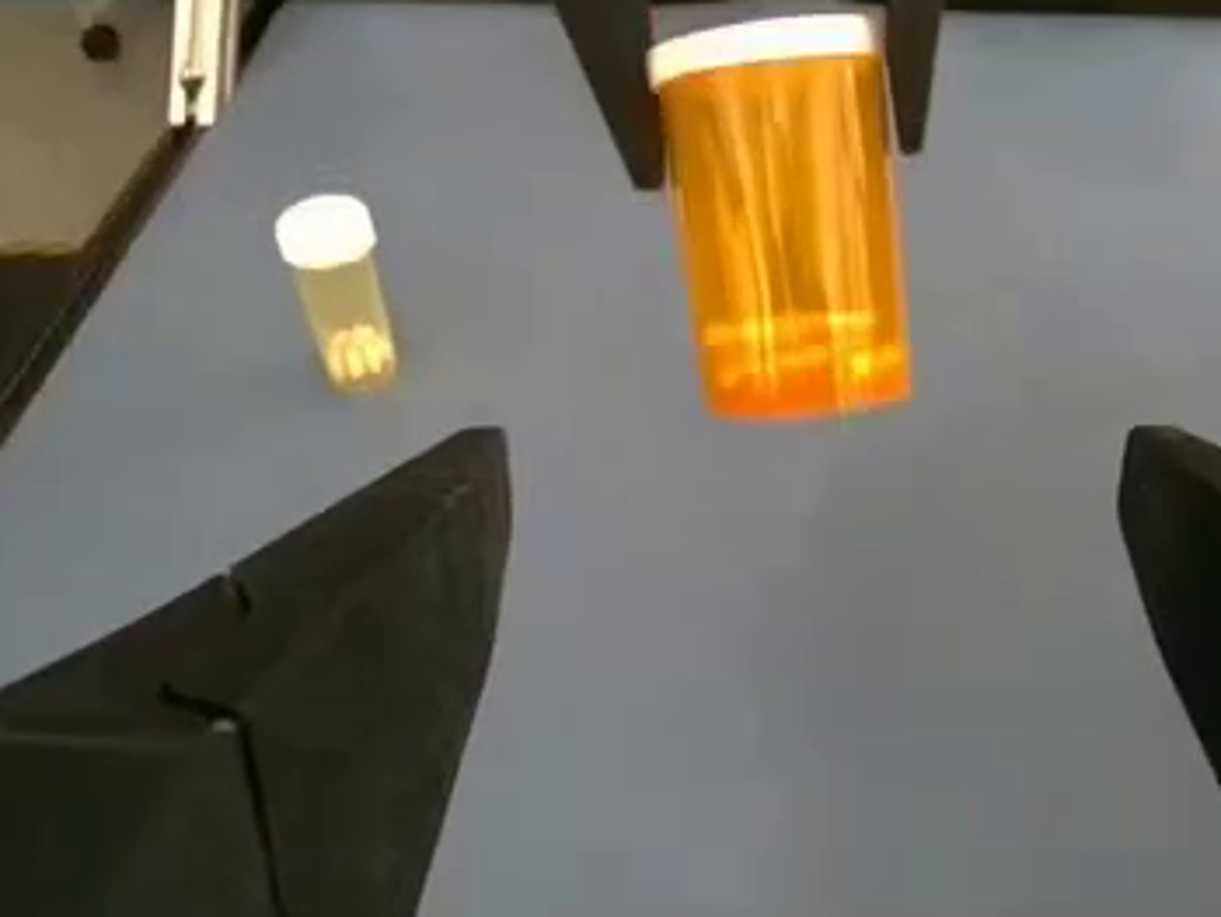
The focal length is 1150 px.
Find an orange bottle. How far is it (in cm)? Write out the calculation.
Location: (790, 217)
Endpoints: (762, 18), (811, 412)
Span in pixels = sqrt((811 - 762)^2 + (412 - 18)^2) = 397 px
Physical span ≈ 6.7 cm
Distance from the camera = focal length * physical span / span in pixels = 1150 * 6.7 / 397 = 19.4 cm
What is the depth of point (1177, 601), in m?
0.10
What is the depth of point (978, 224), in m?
0.43
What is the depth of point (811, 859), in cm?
25.9
